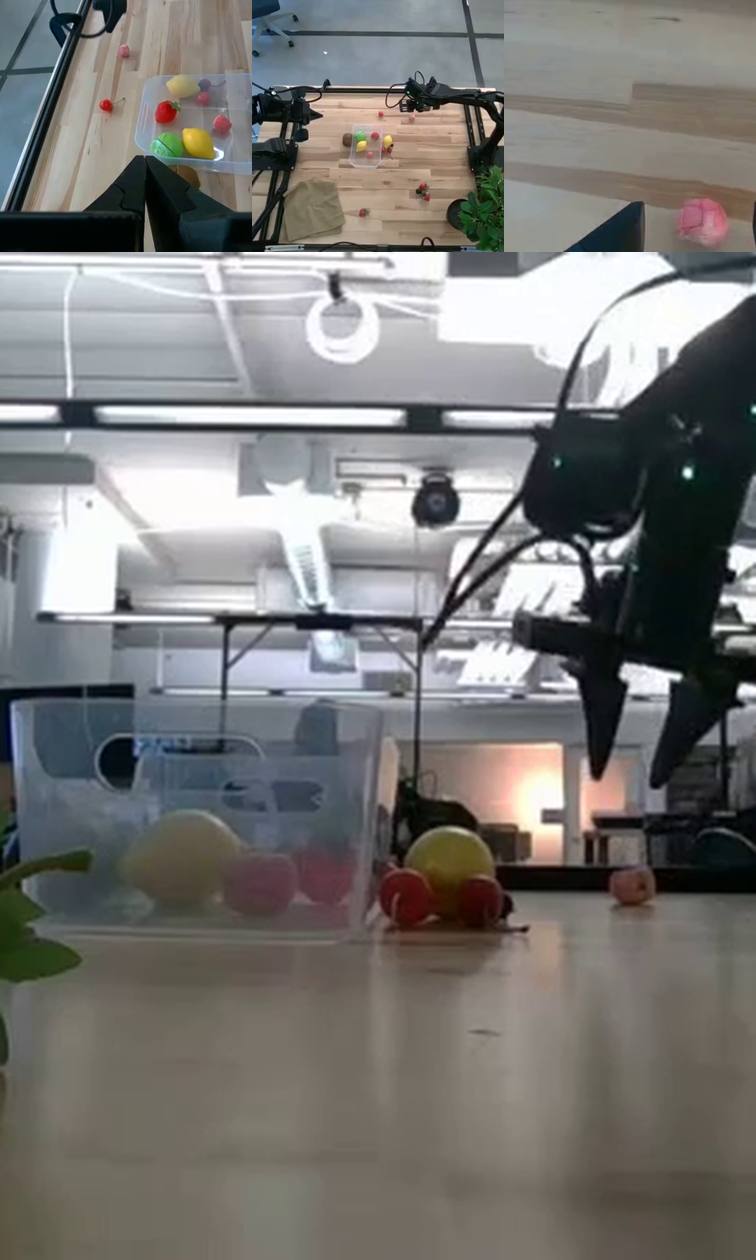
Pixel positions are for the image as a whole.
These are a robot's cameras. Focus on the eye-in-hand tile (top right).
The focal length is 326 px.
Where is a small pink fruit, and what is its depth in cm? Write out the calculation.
Location: (702, 221)
Endpoints: (679, 213), (728, 229)
Size in pixels = √((728 − 679)² + (229 − 213)²) = 52 px
Physical size ≈ 2.8 cm
Depth = focal length × physical size / size in pixels = 326 × 2.8 / 52 = 17.6 cm
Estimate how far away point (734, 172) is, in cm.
18.9
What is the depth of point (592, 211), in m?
0.199
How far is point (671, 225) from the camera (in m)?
0.193
